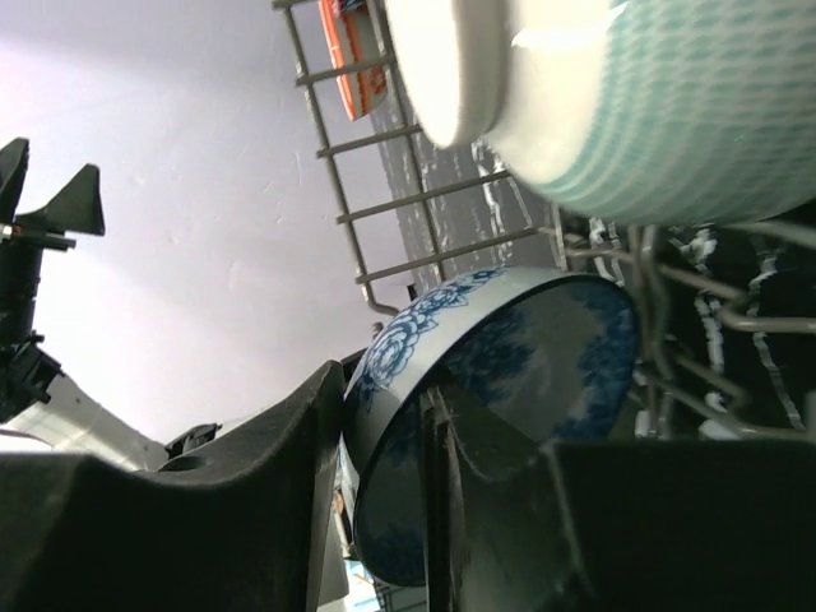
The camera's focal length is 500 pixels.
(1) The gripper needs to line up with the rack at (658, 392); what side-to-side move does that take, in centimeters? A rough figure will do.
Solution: Probably 10 centimeters right.
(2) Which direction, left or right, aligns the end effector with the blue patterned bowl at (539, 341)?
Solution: Right for the blue patterned bowl at (539, 341).
